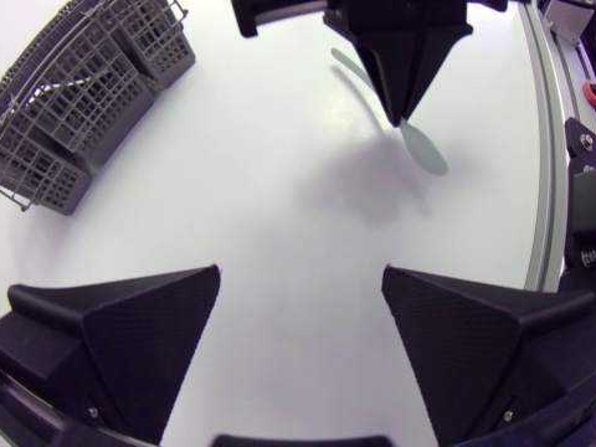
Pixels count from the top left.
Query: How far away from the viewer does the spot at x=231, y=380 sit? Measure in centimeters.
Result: 15.8
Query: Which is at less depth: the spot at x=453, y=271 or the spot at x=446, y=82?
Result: spot at x=453, y=271
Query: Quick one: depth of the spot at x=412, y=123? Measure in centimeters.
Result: 18.8
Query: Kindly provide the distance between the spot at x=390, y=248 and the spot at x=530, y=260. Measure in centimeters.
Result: 11.0
